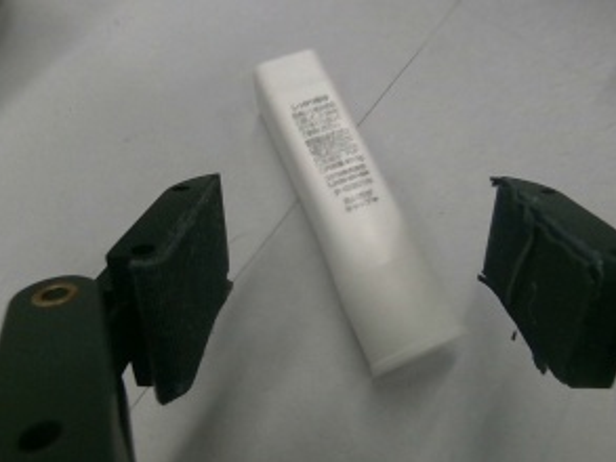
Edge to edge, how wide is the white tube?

2.0cm

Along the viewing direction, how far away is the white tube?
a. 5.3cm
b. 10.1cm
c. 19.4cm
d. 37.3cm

b

